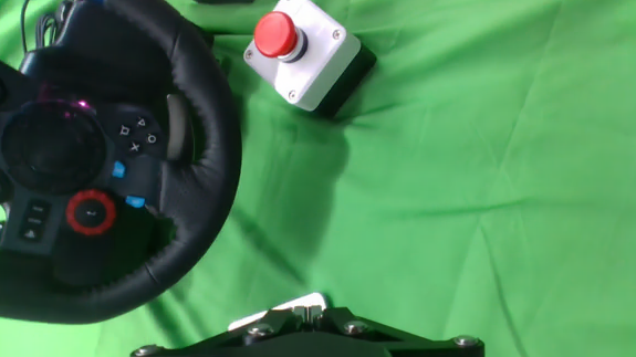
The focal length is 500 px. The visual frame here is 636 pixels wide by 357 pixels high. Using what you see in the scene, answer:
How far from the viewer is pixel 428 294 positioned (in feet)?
1.321

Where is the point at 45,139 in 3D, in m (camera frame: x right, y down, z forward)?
(-0.204, -0.029, 0.376)

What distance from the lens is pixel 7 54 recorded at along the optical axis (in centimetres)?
66.2

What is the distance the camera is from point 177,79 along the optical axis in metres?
0.388

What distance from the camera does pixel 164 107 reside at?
1.431 feet

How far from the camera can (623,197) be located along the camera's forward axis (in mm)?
348

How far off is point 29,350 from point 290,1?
0.528 m

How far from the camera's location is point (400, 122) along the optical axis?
0.423 metres

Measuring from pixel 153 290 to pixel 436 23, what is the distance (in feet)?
1.041

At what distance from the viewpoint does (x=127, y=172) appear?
0.394 meters

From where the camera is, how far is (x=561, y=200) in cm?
36.5

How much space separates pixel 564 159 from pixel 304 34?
216 mm

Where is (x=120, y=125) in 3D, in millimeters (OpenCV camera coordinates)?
(-154, -41, 390)

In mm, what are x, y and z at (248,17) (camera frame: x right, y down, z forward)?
(-70, -163, 504)

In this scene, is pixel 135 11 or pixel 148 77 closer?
pixel 135 11

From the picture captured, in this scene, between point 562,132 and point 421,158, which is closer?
point 562,132

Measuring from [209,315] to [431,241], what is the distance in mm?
236

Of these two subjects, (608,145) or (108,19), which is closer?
(608,145)

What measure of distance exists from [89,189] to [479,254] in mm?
306

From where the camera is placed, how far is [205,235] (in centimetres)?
40.6

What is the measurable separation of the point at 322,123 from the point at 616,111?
23.1 cm

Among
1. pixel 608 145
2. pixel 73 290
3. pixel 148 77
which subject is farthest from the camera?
pixel 148 77

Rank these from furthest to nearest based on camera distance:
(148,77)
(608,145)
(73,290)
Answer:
(148,77) > (73,290) > (608,145)
